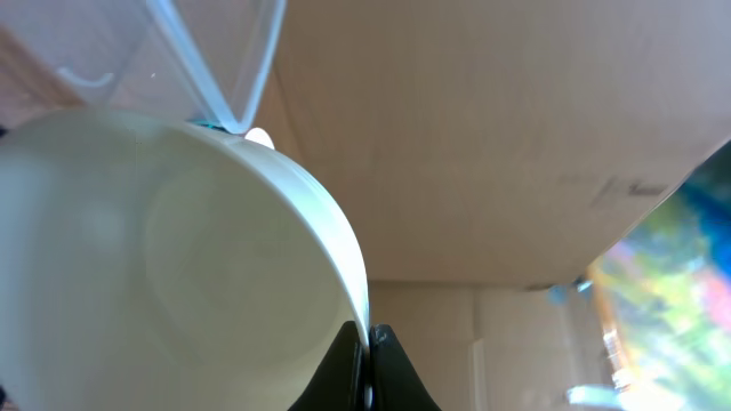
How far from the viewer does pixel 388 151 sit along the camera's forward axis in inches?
28.82

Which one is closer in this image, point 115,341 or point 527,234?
point 115,341

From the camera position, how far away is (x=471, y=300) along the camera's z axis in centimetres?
120.6

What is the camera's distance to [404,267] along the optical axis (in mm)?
1187

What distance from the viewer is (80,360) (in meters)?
0.11

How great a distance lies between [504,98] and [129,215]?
59.9 centimetres

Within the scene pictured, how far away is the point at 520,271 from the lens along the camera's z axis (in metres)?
1.12

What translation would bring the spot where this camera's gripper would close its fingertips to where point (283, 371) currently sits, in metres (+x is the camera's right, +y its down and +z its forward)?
(-0.028, 0.023, 0.031)

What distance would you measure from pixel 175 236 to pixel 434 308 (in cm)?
118.3

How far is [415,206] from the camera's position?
0.88 meters

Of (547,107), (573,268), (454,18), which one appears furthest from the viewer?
(573,268)

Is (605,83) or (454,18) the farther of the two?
(605,83)

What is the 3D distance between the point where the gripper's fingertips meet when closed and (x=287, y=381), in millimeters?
49

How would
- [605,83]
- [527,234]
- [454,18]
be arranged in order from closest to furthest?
[454,18], [605,83], [527,234]

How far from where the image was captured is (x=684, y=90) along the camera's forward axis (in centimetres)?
55.1

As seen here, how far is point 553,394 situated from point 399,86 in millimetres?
982

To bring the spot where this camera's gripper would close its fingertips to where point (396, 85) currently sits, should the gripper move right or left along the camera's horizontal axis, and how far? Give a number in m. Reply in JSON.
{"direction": "right", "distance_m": 0.048}

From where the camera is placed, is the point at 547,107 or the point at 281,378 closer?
the point at 281,378

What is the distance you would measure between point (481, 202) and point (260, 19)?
673 millimetres

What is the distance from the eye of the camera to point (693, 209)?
1183mm

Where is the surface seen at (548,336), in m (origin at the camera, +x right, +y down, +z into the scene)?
(0.551, 0.394, 1.120)

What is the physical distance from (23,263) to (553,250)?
1084mm

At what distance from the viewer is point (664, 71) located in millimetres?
528

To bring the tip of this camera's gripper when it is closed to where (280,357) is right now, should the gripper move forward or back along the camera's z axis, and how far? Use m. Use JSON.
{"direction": "forward", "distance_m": 0.030}

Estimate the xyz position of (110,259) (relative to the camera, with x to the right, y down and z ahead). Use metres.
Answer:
(-0.074, 0.015, 0.105)

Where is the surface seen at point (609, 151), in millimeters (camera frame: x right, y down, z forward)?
(441, -101, 670)

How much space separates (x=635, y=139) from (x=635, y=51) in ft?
0.64
